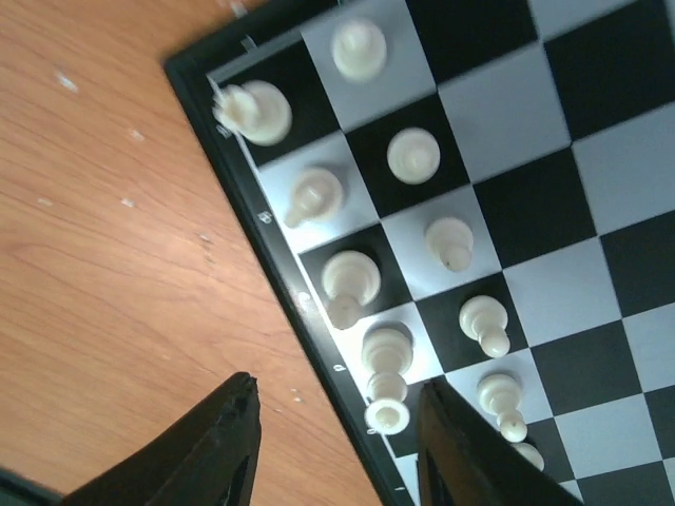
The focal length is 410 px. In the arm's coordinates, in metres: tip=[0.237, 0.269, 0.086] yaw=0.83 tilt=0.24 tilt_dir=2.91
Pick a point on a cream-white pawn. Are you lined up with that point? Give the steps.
Cream-white pawn: at (483, 318)
Going straight down, the gripper lands at: (360, 307)
Offset right in the image ~ 0.040 m
Offset up in the image ~ -0.002 m
Image right, in the arm's axes = (cos(yaw), sin(yaw)) = (cos(0.83), sin(0.83)) = (0.675, 0.738)
Image up, in the arm's axes = (-sin(yaw), cos(yaw)) = (-0.738, 0.675)
Move = offset right * image right + offset up * image up = 0.040 * (0.675, 0.738) + (-0.002) * (-0.738, 0.675) = (0.028, 0.028) m
Goal = tip + move = (0.237, 0.269) + (0.028, 0.028) = (0.265, 0.297) m
Length of the move = sqrt(0.028**2 + 0.028**2) = 0.040 m
Lined up (within 0.02 m)? 0.040 >= 0.02, so no
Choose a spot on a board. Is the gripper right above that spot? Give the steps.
Board: at (544, 97)
Going straight down, the gripper lands at: (360, 307)
Offset right in the image ~ 0.055 m
Offset up in the image ~ 0.068 m
Image right, in the arm's axes = (cos(yaw), sin(yaw)) = (cos(0.83), sin(0.83)) = (0.675, 0.738)
Image up, in the arm's axes = (-sin(yaw), cos(yaw)) = (-0.738, 0.675)
Move = offset right * image right + offset up * image up = 0.055 * (0.675, 0.738) + 0.068 * (-0.738, 0.675) = (-0.013, 0.086) m
Goal = tip + move = (0.237, 0.269) + (-0.013, 0.086) = (0.224, 0.355) m
Length of the move = sqrt((-0.013)**2 + 0.086**2) = 0.087 m
Lined up (within 0.02 m)? 0.087 >= 0.02, so no
